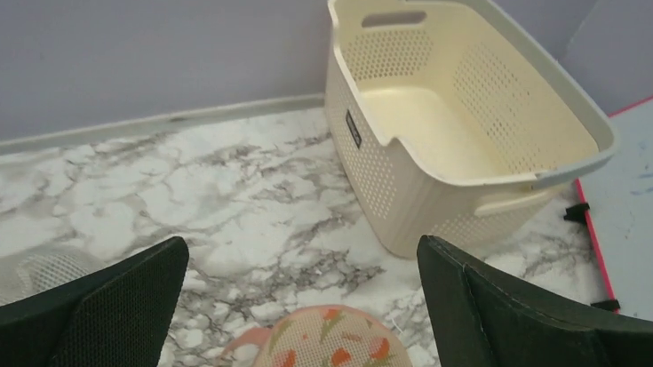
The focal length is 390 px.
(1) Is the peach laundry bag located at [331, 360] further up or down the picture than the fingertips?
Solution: In the picture, the peach laundry bag located at [331, 360] appears further down.
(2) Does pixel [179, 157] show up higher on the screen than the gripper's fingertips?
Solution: Yes.
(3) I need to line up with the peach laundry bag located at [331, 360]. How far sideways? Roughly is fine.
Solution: Best guess: 2 cm to the right.
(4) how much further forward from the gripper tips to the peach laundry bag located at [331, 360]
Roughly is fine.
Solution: 4 cm along the approach axis.
